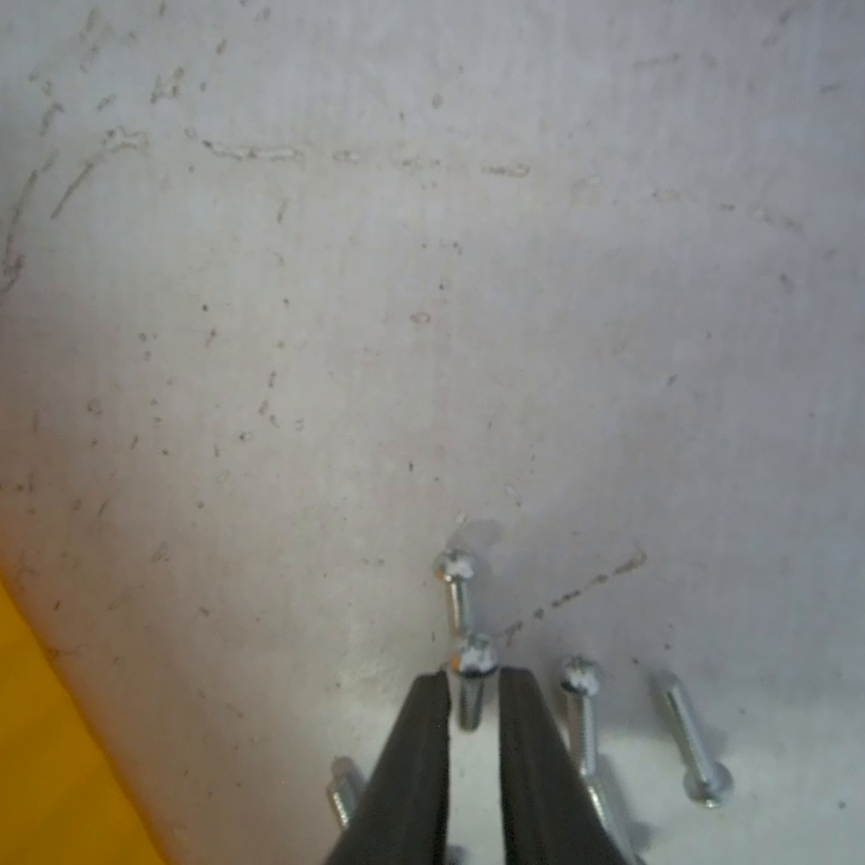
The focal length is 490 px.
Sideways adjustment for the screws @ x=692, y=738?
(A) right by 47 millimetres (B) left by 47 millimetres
A
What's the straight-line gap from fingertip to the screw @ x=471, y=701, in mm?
12 millimetres
